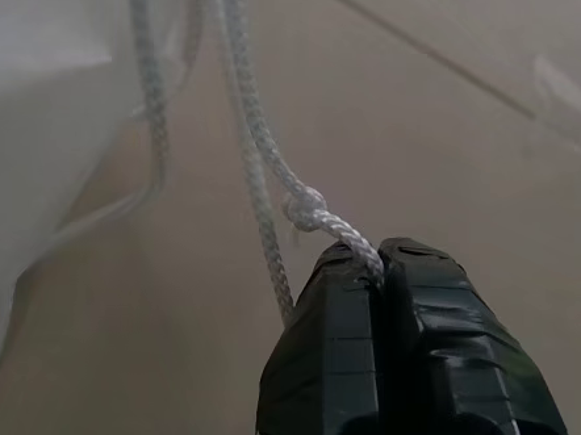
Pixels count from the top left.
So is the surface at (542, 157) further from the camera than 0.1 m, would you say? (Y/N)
Y
